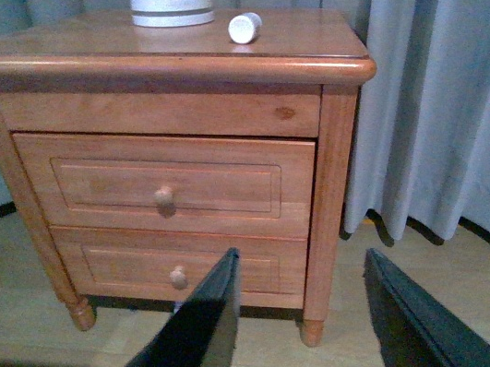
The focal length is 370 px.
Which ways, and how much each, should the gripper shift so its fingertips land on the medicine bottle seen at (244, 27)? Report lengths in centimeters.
left 3.8, up 1.1 and forward 37.1

